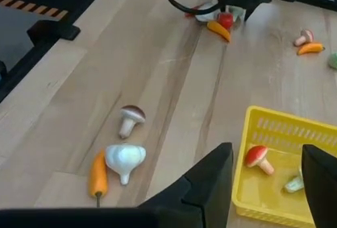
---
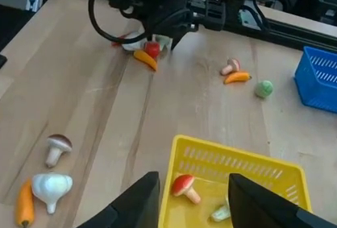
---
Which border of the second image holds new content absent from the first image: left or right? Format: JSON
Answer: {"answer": "right"}
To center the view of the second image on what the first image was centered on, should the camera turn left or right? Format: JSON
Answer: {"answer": "left"}
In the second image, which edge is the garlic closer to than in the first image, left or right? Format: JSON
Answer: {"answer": "left"}
